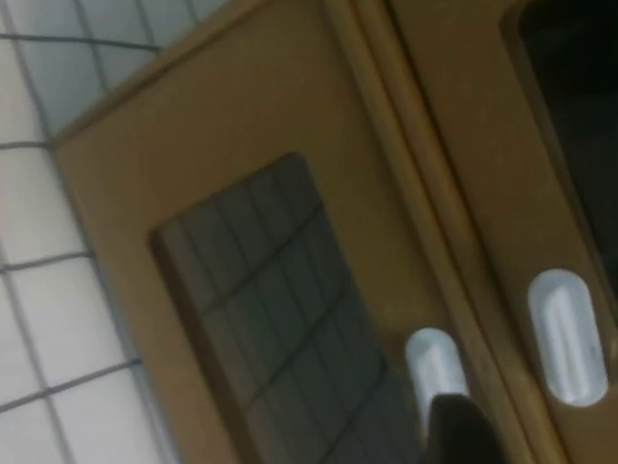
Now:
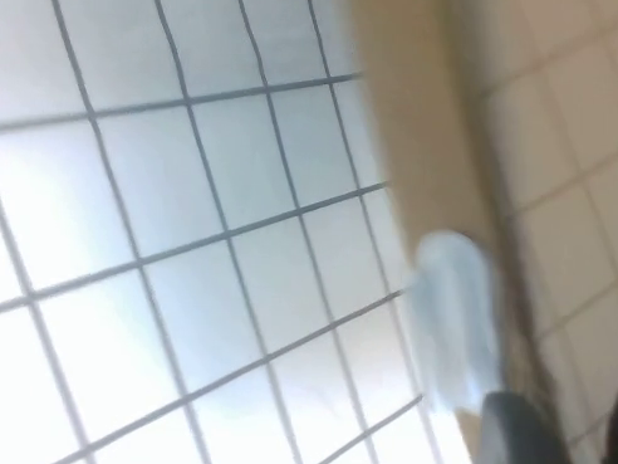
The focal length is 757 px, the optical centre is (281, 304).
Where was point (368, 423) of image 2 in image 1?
out of view
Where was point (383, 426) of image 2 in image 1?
out of view
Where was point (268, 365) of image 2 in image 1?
out of view
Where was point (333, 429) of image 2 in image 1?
out of view
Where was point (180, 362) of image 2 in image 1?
out of view
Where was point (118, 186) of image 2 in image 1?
out of view
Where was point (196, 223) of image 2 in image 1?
out of view
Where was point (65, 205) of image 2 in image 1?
out of view
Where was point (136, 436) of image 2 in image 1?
out of view
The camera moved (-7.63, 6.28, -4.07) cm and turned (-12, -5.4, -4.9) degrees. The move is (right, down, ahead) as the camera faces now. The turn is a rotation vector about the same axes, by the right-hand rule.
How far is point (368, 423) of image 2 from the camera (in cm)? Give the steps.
Match in image 1: out of view, so can't triangulate
Depth ~ 32.9 cm
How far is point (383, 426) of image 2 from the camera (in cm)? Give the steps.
Match in image 1: out of view, so can't triangulate
Depth ~ 33.5 cm
